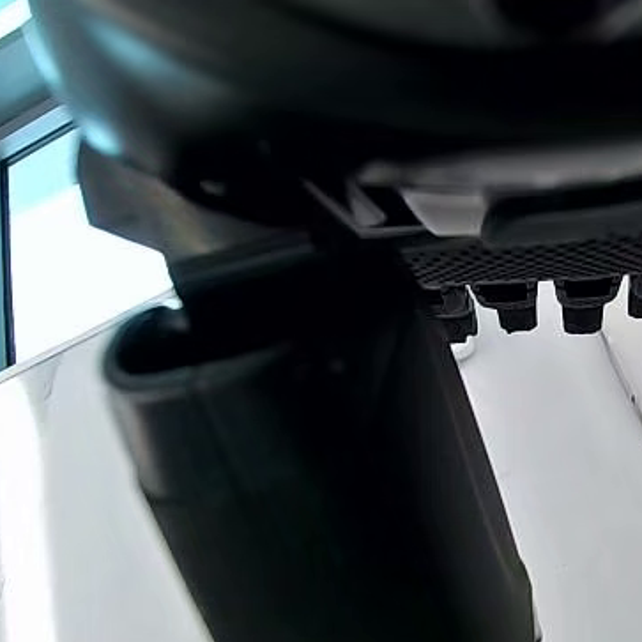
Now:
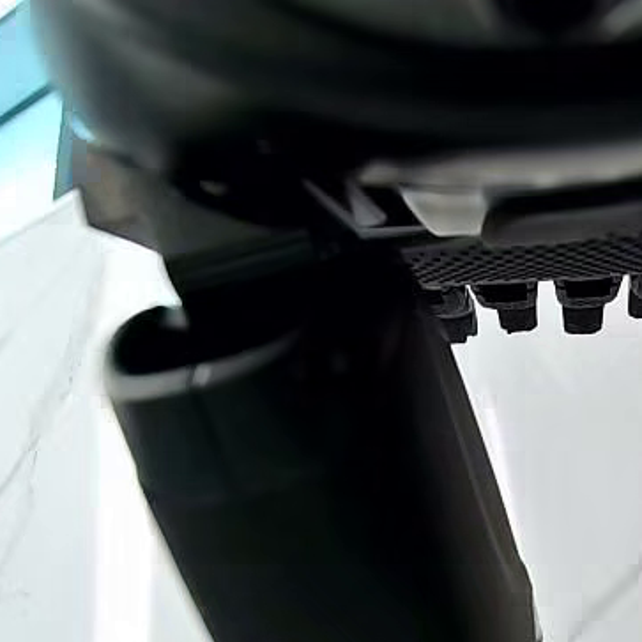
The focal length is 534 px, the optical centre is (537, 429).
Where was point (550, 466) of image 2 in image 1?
out of view
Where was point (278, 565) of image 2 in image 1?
on the gripper
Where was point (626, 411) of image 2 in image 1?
[576, 609]
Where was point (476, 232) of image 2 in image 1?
on the gripper
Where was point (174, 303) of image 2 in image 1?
on the gripper
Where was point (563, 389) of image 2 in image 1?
hidden
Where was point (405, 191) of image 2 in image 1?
on the gripper
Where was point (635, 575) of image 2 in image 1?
out of view
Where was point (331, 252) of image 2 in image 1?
on the gripper
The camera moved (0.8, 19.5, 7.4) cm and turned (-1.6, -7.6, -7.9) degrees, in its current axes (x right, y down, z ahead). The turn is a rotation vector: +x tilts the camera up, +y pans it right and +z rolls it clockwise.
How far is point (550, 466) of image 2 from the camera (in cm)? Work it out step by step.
Match in image 1: out of view, so can't triangulate
Depth ≈ 47.8 cm
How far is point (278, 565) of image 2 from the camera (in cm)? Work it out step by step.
Match in image 1: it moves with the camera, so can't triangulate
Depth ≈ 4.9 cm
